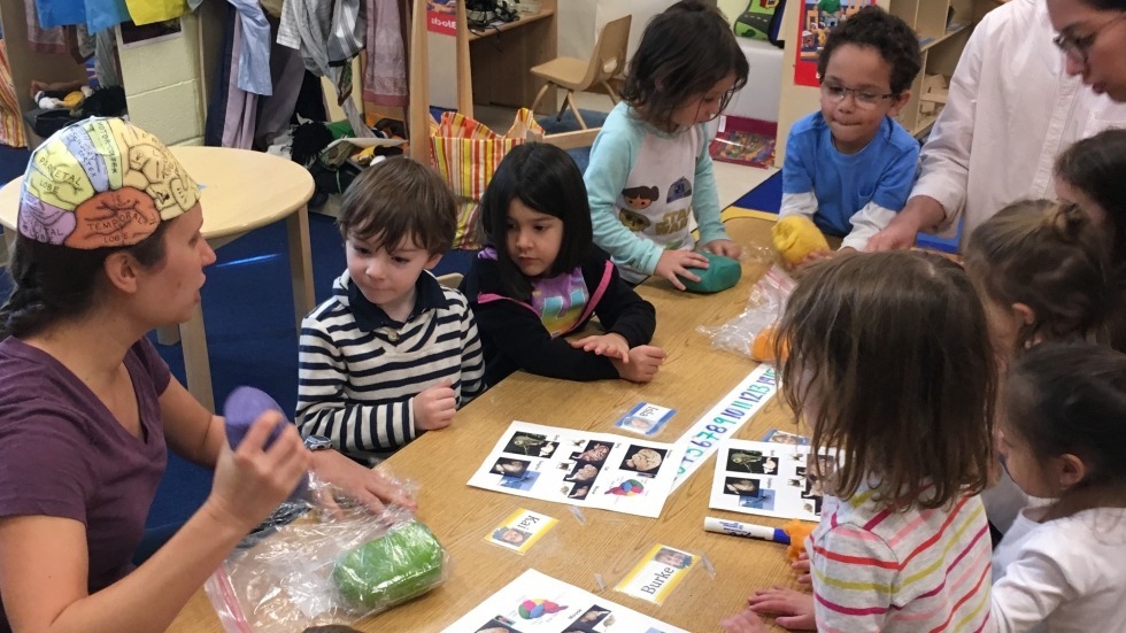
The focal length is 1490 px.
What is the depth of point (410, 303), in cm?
216.3
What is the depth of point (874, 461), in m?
1.517
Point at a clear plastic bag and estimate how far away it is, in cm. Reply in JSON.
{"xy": [754, 315], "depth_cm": 237.3}
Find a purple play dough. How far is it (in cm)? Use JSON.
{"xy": [246, 417], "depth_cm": 150.2}
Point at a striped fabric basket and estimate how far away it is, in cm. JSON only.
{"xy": [473, 162], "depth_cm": 351.5}
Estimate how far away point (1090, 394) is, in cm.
166.3
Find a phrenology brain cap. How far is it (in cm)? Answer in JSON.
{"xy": [101, 185], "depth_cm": 155.6}
